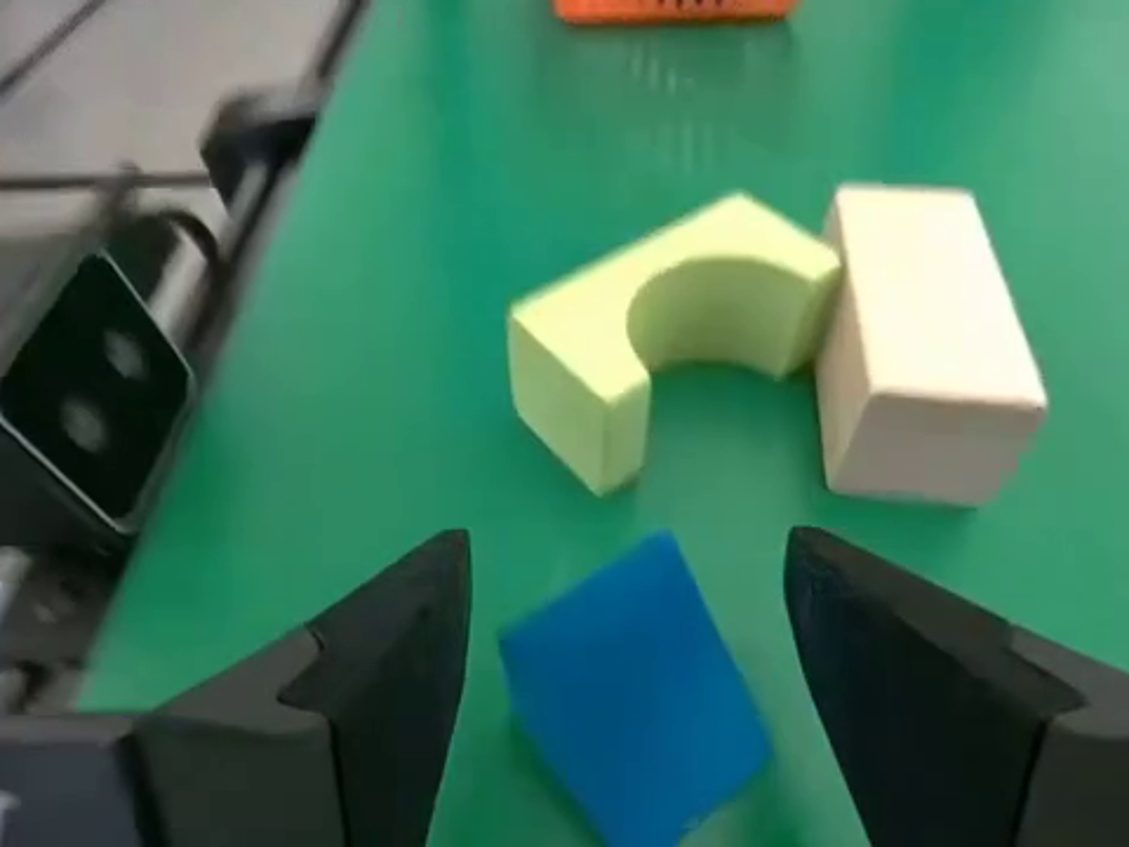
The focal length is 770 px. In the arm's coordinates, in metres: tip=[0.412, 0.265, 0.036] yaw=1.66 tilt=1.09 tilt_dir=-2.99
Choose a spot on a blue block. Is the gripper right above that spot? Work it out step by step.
Blue block: at (633, 707)
Where the gripper would land: (623, 557)
Offset right in the image ≈ 0.000 m
Offset up in the image ≈ -0.018 m
Image right, in the arm's axes = (cos(yaw), sin(yaw)) = (cos(1.66), sin(1.66)) = (-0.089, 0.996)
Image up, in the arm's axes = (-sin(yaw), cos(yaw)) = (-0.996, -0.089)
Move = offset right * image right + offset up * image up = 0.000 * (-0.089, 0.996) + (-0.018) * (-0.996, -0.089) = (0.018, 0.002) m
New position = tip + move = (0.412, 0.265) + (0.018, 0.002) = (0.430, 0.267) m
Length of the move = sqrt(0.018^2 + 0.002^2) = 0.018 m
Lined up (within 0.02 m)? 0.018 < 0.02, so yes
